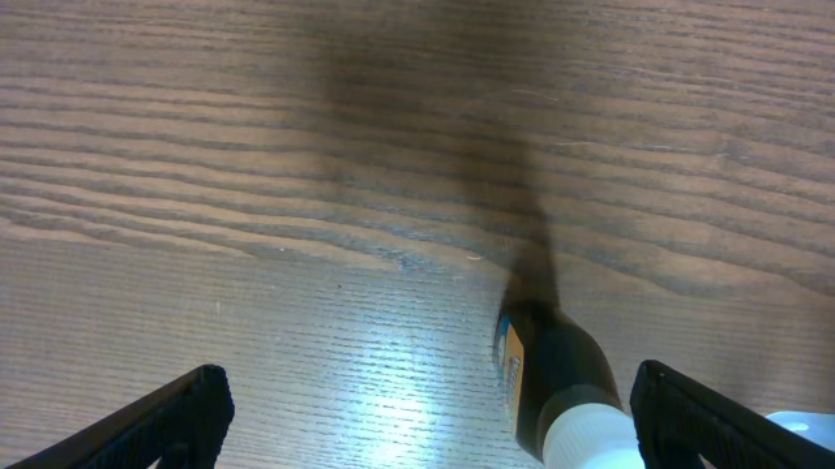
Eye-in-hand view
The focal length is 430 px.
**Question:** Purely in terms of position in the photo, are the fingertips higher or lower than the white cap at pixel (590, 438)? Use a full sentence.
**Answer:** In the photo, the fingertips appear higher than the white cap at pixel (590, 438).

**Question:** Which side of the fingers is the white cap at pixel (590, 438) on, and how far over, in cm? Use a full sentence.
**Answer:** To be in line with the white cap at pixel (590, 438), the fingertips should slide 4.3 cm to the right.

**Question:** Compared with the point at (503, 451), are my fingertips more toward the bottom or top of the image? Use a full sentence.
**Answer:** The fingertips are closer to the top edge than the point at (503, 451).

